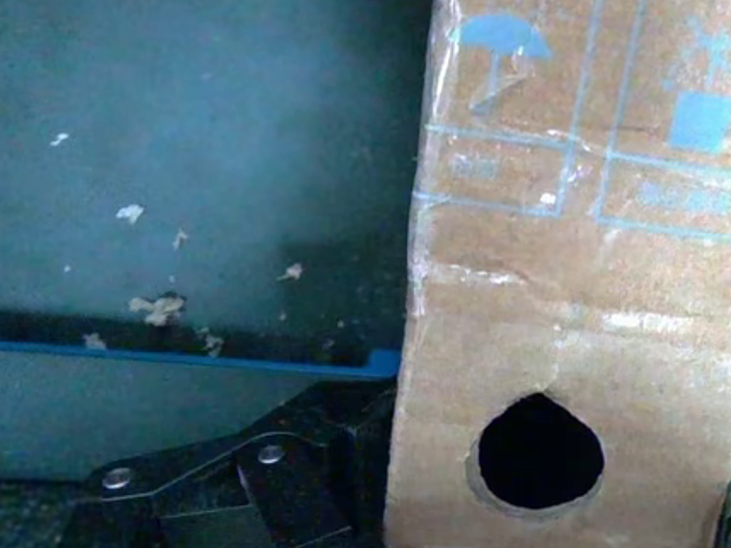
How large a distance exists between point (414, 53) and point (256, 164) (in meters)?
0.05

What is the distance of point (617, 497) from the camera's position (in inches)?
4.13

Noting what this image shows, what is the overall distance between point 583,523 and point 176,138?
0.503 ft

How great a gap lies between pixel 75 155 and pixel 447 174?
147 mm

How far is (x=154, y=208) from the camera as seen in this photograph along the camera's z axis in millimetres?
218

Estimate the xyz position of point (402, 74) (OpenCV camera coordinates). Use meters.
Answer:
(0.011, -0.054, 0.207)

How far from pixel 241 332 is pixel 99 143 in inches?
2.45

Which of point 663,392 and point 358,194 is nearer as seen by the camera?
point 663,392

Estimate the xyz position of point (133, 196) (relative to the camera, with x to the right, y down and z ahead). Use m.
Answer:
(-0.061, -0.020, 0.217)

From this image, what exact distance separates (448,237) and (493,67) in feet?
0.07

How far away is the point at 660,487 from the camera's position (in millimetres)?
103

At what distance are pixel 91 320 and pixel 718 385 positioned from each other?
0.18m

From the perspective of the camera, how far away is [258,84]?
209 millimetres

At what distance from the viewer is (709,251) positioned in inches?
3.71

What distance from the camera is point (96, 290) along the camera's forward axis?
0.22 metres

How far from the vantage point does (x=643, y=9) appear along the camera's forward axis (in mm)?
89

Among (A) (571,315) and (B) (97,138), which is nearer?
(A) (571,315)

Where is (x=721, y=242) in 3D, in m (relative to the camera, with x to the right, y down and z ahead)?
(0.048, -0.004, 0.094)

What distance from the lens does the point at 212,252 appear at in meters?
0.22

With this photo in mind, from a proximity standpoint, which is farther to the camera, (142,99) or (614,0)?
(142,99)

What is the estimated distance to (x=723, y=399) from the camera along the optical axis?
9.9 centimetres
